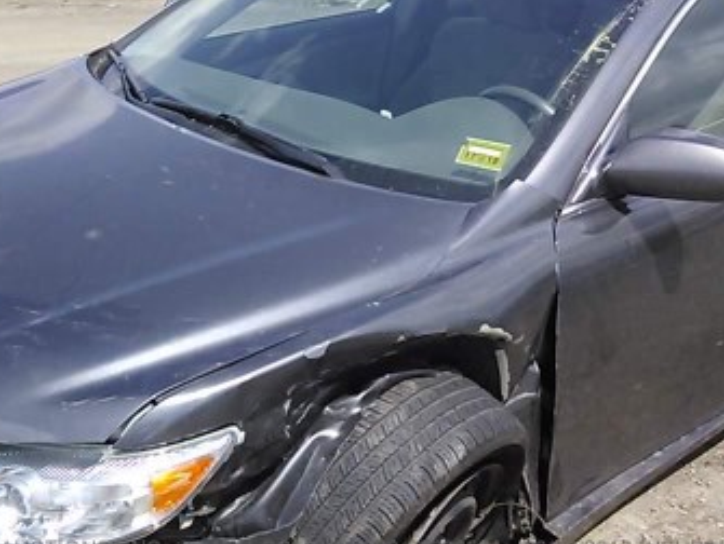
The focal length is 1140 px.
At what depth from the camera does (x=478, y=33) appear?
3146mm

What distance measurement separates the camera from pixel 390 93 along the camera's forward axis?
3071 millimetres

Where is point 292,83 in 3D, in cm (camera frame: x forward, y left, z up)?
(320, 19, 53)

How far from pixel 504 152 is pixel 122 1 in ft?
45.4

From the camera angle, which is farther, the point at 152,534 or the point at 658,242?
the point at 658,242

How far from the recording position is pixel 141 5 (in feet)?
50.0

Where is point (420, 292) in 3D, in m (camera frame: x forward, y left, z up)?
(2.47, -0.13, -0.04)

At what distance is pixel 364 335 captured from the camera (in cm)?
236

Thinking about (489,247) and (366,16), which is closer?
(489,247)

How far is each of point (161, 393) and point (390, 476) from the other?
54 centimetres

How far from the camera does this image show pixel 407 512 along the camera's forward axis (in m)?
2.36

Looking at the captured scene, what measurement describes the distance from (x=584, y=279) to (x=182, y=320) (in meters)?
1.03

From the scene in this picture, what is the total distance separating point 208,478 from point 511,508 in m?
0.99

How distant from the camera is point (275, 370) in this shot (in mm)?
2218

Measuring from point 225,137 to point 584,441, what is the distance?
1225mm

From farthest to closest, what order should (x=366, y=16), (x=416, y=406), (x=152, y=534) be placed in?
(x=366, y=16)
(x=416, y=406)
(x=152, y=534)

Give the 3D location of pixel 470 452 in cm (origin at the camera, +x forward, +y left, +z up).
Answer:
(246, -23, -39)

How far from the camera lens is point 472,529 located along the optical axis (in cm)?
279

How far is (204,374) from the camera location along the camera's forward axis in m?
2.15

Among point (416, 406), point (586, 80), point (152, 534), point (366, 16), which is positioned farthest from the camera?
point (366, 16)

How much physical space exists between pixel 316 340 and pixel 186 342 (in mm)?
268

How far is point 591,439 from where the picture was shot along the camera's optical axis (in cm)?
296

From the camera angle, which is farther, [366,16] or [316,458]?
[366,16]
